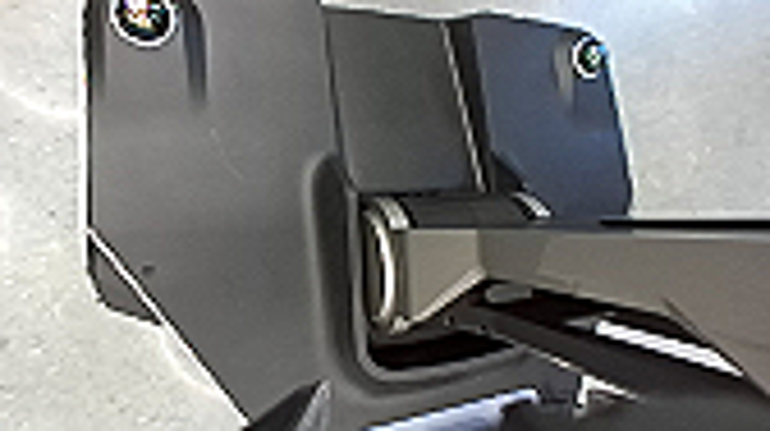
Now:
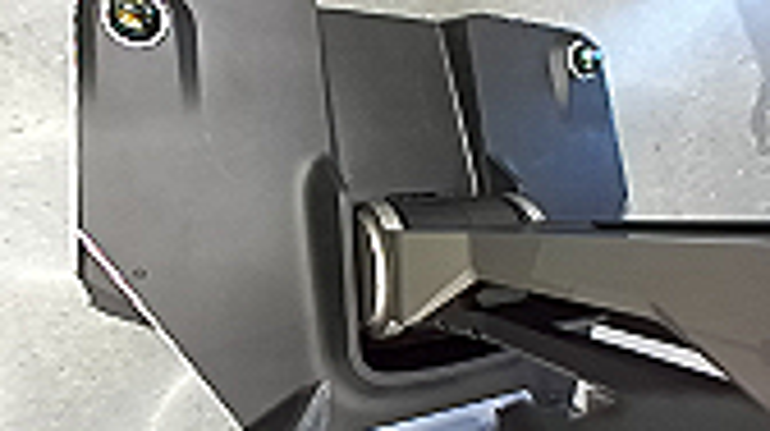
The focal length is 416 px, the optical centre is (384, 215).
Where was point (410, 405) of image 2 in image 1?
[416, 402]
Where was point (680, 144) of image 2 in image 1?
[685, 142]
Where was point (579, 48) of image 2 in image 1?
[584, 46]
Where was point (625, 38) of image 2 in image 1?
[629, 37]
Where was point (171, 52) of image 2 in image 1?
[180, 52]
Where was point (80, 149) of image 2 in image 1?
[89, 146]
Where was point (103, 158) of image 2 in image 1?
[112, 155]
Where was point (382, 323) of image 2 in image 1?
[391, 318]
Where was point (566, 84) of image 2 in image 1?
[570, 82]
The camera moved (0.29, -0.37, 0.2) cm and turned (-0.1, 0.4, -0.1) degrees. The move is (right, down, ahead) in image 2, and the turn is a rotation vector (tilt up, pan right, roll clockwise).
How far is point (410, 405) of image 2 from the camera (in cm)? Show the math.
Match in image 1: (416, 402)
Lens distortion: small
With the camera's turn undone = (416, 402) rotated by (0.1, -0.4, 0.1) degrees = (413, 401)
Shift in y = 401 - 405 = -4 px, too small to triangulate
Estimated depth ~ 41.6 cm
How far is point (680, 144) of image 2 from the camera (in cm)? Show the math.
Match in image 1: (685, 142)
Lens distortion: small
With the camera's turn undone = (685, 142) rotated by (0.1, -0.4, 0.1) degrees = (681, 142)
Shift in y = 142 - 144 = -2 px, too small to triangulate
Estimated depth ~ 109.3 cm
